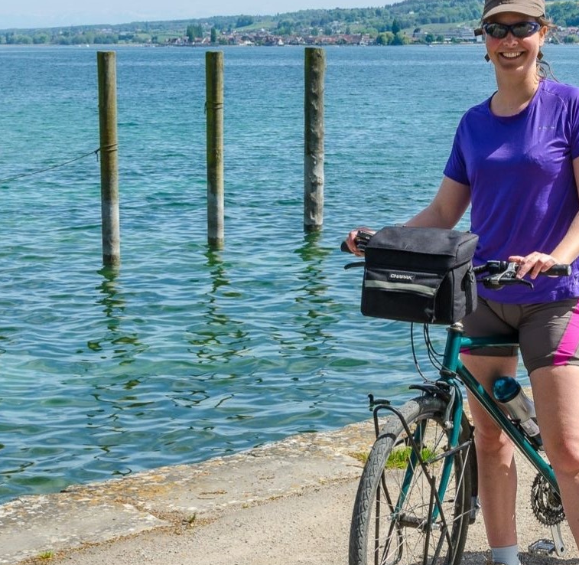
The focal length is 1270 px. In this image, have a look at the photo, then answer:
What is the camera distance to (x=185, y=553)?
531 centimetres

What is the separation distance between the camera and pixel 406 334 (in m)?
13.7

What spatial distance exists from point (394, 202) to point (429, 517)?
22.6 metres

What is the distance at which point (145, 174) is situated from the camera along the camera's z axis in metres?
33.7

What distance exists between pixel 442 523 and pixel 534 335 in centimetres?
80

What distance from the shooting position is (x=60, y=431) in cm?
1018

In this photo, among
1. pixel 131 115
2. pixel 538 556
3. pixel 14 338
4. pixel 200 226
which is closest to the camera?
pixel 538 556

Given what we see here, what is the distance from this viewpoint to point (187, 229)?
74.7 ft

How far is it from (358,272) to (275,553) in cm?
1288

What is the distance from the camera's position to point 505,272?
411cm

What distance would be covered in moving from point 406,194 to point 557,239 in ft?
79.5

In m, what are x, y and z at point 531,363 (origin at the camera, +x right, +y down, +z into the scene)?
(0.83, 0.28, 4.38)

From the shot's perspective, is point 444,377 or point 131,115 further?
point 131,115

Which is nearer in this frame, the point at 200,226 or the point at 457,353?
the point at 457,353

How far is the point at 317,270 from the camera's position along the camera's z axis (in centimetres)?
1835

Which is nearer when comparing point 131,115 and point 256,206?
point 256,206

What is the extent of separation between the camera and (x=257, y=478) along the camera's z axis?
633cm

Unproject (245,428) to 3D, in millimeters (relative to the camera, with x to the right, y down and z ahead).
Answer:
(-354, 1184, 10333)

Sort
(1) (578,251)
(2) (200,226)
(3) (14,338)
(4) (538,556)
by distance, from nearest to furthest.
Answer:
1. (1) (578,251)
2. (4) (538,556)
3. (3) (14,338)
4. (2) (200,226)

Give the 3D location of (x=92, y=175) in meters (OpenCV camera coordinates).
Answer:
(-5.04, -2.73, 32.60)

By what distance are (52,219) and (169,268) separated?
647 centimetres

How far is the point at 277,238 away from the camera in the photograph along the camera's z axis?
21573 mm

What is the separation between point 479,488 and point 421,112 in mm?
60761
